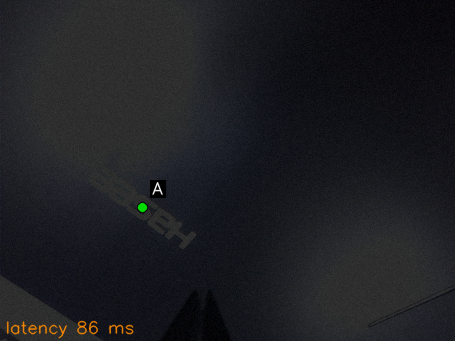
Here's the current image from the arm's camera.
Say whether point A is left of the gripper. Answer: yes
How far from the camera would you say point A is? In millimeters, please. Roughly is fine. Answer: 134
